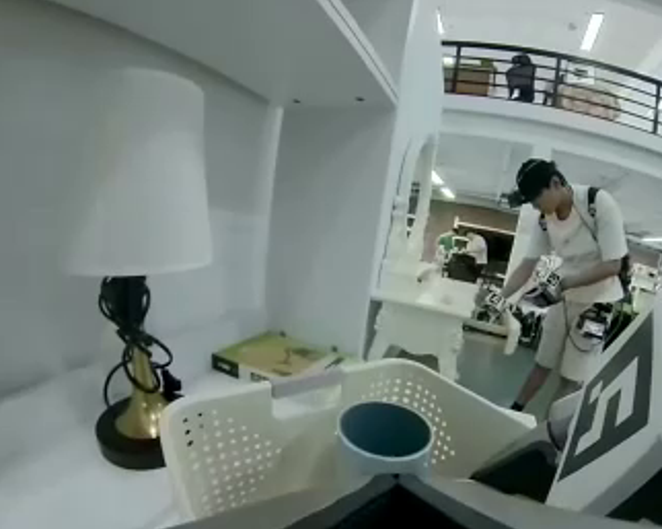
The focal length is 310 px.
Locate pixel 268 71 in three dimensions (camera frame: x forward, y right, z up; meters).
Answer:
(0.468, -0.104, 0.302)

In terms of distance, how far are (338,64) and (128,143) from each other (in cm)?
30.7

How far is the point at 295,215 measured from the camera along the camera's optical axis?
2.096 feet

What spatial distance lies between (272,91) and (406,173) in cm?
102.0

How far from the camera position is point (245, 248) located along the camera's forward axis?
63.0 centimetres

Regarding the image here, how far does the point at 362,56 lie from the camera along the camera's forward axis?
1.274 feet

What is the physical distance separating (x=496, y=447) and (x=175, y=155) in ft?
1.27

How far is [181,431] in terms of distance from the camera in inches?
7.82

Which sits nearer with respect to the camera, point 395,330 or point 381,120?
point 381,120

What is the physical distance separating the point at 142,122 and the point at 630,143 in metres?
4.28

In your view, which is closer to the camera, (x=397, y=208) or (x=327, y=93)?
(x=327, y=93)

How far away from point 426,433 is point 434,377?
7.9 centimetres

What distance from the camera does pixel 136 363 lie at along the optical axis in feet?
1.03

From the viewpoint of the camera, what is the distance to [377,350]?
1.38 metres

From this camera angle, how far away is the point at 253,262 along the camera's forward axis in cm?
65.5

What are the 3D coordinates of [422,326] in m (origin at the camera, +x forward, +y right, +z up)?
(1.278, 0.393, -0.263)

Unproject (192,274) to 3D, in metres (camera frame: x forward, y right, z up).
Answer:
(0.524, -0.236, -0.013)

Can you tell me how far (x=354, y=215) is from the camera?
1.910 feet

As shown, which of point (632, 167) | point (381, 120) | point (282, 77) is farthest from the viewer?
point (632, 167)

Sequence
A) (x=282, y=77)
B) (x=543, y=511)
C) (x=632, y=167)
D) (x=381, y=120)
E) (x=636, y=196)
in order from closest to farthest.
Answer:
(x=543, y=511), (x=282, y=77), (x=381, y=120), (x=632, y=167), (x=636, y=196)

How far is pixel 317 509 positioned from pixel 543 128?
13.420 feet

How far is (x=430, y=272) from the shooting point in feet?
5.82

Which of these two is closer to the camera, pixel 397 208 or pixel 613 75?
pixel 397 208
